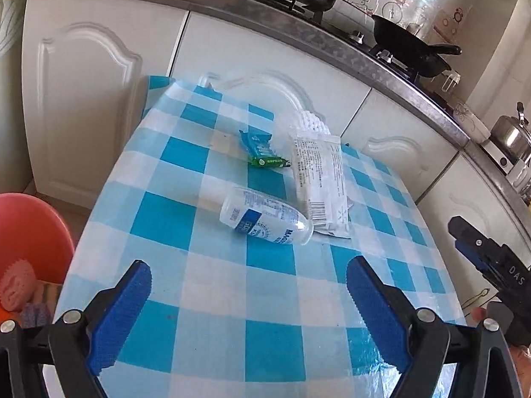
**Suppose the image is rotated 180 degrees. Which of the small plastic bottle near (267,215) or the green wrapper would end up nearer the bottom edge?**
the green wrapper

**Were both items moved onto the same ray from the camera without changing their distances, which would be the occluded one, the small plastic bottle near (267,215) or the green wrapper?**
the green wrapper

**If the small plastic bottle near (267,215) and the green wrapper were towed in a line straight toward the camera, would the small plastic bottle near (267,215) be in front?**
yes

